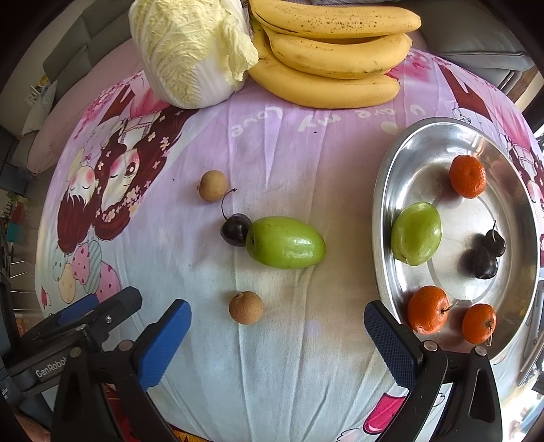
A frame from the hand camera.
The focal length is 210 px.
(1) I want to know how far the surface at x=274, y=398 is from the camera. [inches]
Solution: 5.5 in
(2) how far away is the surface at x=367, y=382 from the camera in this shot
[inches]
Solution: 5.1 in
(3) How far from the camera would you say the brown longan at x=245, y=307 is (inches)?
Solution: 5.6 in
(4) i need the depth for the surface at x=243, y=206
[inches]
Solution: 6.8 in
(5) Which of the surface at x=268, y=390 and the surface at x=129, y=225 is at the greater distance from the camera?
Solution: the surface at x=129, y=225
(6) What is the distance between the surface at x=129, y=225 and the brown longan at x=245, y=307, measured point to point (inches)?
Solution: 6.6 in
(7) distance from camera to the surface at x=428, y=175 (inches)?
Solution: 5.9 in
